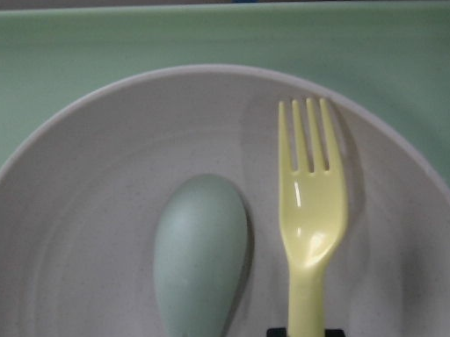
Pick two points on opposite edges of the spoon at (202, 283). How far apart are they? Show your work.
Real size ≈ 3.4 cm
Endpoints: (154, 279), (243, 287)
Size in pixels = √((243 - 154)² + (287 - 279)²) = 89 px
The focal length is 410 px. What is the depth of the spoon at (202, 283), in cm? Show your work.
Depth = focal length × real size / size in pixels = 410 × 3.4 / 89 = 15.7 cm
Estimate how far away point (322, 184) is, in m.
0.150
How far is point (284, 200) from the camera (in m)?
0.151
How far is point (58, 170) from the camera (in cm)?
15.0
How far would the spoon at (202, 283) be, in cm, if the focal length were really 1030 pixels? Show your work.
Depth = focal length × real size / size in pixels = 1030 × 3.4 / 89 = 39.3 cm
